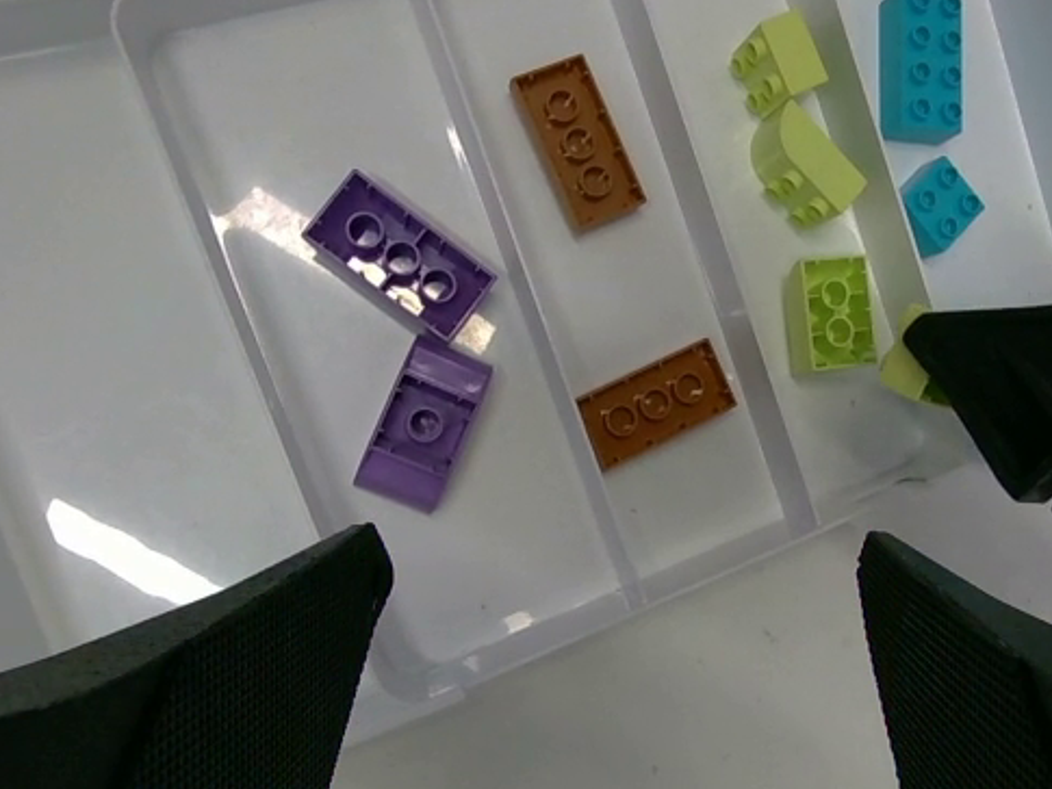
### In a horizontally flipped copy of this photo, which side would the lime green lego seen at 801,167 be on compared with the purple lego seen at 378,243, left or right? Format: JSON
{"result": "left"}

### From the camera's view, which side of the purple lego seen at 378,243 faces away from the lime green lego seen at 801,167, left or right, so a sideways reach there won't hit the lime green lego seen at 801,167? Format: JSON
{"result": "left"}

